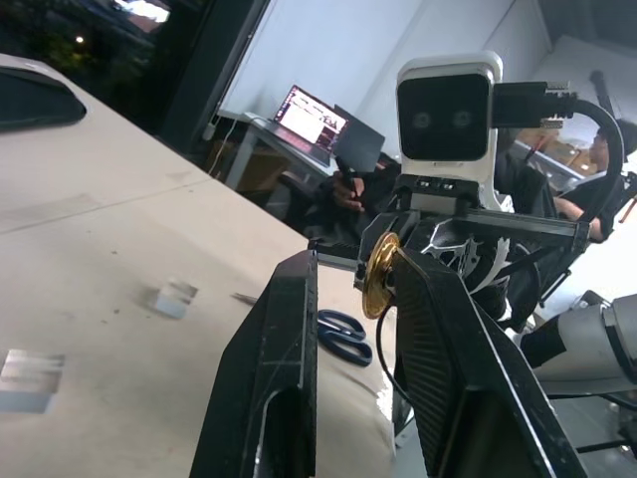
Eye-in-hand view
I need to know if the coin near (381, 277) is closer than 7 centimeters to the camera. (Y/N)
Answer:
N
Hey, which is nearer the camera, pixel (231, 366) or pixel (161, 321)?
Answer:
pixel (231, 366)
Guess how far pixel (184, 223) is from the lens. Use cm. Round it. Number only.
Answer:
49
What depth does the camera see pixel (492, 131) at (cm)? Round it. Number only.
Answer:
16
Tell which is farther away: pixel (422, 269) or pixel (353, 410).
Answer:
pixel (353, 410)
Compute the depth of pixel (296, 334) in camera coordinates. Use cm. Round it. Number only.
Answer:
7
